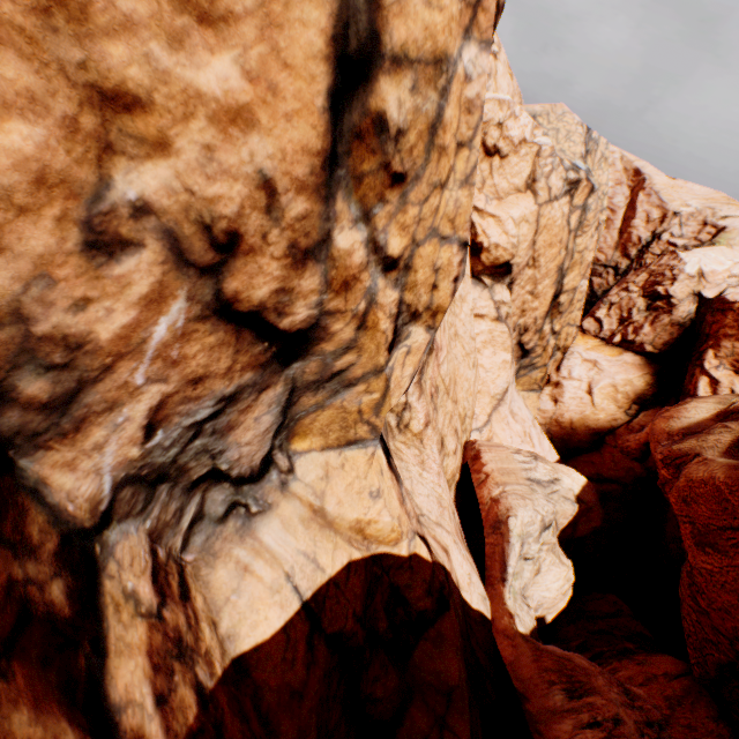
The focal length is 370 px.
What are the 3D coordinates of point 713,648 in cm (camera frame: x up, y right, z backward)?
(-1004, 1237, -1330)

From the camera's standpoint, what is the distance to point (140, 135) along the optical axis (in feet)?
12.1

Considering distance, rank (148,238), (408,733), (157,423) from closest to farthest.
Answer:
(148,238), (157,423), (408,733)

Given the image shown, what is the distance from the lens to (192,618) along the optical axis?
251 inches

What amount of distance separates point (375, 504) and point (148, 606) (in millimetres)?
5386

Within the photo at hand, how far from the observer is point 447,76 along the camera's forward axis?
607 cm

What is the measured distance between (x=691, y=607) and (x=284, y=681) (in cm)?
1646

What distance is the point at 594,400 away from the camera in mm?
31672

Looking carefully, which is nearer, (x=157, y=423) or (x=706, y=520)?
(x=157, y=423)

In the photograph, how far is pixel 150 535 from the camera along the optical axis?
6336 mm

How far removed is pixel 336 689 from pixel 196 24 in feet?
35.2

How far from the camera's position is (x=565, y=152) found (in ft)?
80.5

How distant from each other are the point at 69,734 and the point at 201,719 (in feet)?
7.80

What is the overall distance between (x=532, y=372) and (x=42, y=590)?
3383cm

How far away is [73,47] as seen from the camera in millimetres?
3072

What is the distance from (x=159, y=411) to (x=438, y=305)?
21.7ft

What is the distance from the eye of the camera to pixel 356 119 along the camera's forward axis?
5277mm

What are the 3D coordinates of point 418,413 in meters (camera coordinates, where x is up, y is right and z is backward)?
(-1.72, 1.89, -14.27)

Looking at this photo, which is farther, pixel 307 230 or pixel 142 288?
pixel 307 230

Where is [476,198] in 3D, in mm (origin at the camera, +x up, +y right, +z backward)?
(9854, 6138, -21234)

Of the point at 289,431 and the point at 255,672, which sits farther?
the point at 289,431

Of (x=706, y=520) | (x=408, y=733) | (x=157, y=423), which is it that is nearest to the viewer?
(x=157, y=423)

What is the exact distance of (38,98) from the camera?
3.02 metres
